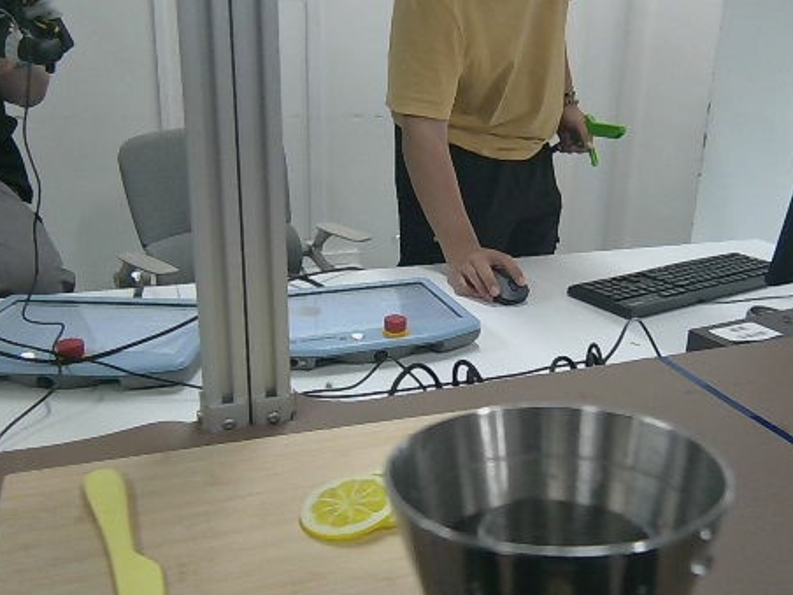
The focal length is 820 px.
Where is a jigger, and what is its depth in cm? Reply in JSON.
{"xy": [560, 525], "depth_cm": 14.3}
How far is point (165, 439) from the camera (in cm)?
58.6
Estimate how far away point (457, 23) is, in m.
1.376
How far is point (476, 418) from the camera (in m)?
0.137
